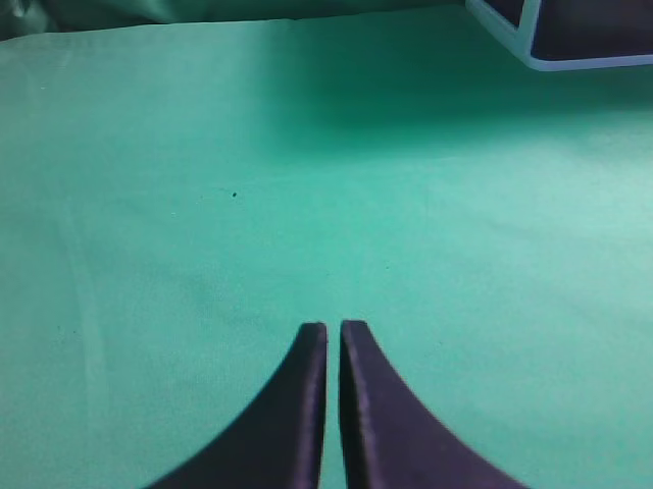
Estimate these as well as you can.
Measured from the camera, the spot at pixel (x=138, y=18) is 66.4 centimeters away.
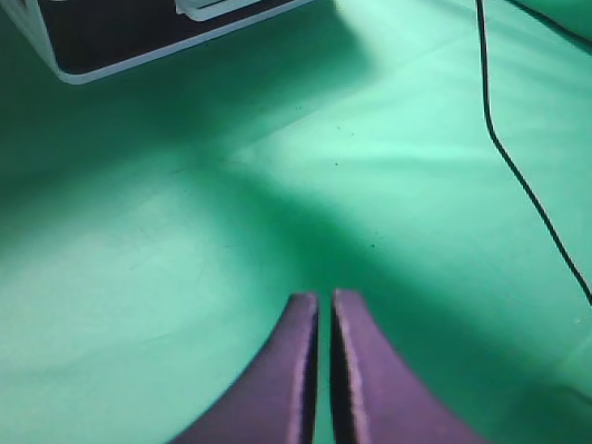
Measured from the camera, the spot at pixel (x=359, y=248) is 47.2 centimeters away.
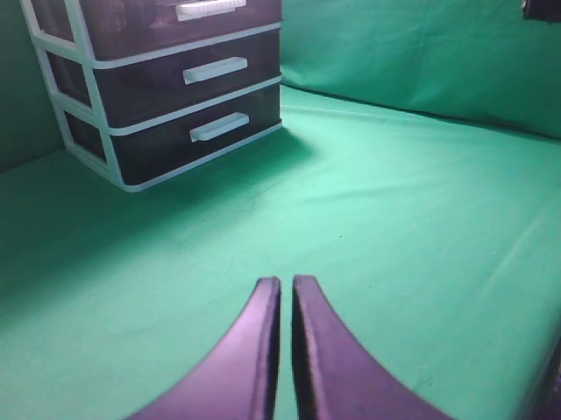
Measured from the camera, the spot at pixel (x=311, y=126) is 86.1 centimeters away.
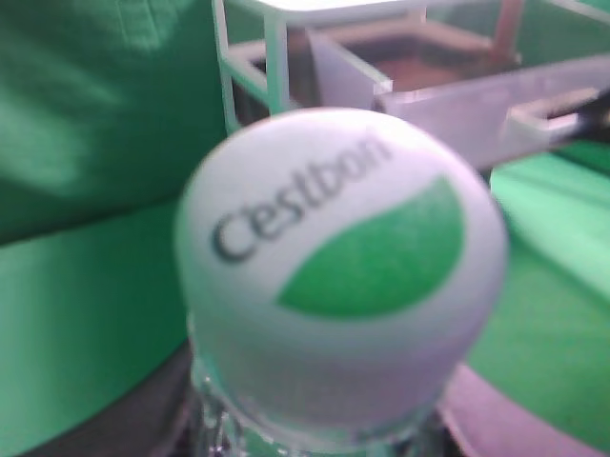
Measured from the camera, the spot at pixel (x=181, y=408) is 7.3 centimeters away.
